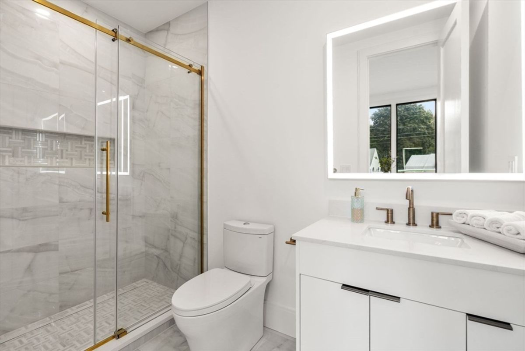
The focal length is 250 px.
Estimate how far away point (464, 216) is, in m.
1.112
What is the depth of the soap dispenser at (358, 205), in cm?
138.5
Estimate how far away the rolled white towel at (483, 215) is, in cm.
103.4
